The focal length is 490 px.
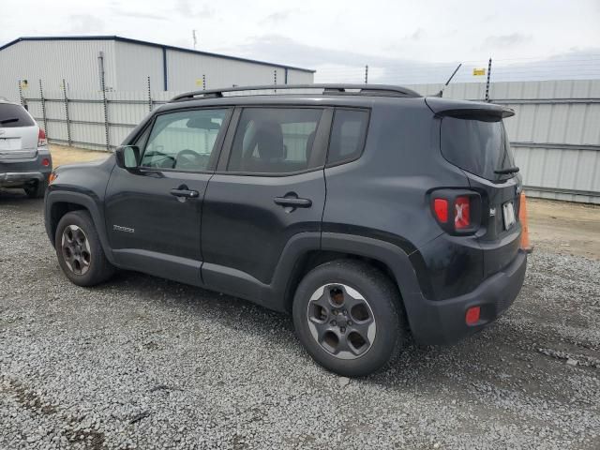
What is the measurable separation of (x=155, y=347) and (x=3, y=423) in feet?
3.40

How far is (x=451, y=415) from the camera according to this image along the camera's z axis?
272 cm

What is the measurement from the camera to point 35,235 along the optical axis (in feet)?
21.2

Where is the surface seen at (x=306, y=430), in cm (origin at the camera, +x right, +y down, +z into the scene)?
(3, 106, 255)

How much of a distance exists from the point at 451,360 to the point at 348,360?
81 centimetres

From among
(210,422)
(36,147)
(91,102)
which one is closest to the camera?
(210,422)

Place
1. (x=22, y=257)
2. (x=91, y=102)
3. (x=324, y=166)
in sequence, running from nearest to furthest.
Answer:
(x=324, y=166), (x=22, y=257), (x=91, y=102)

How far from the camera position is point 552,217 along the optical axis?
8805 mm

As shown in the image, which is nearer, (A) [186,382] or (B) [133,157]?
(A) [186,382]

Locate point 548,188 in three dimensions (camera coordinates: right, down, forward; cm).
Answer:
(518, -75, 1026)

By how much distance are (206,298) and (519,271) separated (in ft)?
8.35

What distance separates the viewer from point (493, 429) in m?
2.59

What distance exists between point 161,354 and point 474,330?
200 cm

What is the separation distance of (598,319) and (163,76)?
86.9ft

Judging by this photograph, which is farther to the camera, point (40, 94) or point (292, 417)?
point (40, 94)

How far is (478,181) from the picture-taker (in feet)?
9.09

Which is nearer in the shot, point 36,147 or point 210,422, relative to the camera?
point 210,422

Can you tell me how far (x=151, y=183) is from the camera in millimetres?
3848

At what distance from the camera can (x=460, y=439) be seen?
8.25 feet

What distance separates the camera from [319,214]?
2986mm

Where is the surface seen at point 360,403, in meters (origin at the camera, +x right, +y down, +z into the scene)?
(0.34, 1.02, 2.81)

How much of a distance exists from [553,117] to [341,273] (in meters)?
8.85

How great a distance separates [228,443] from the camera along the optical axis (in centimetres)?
242
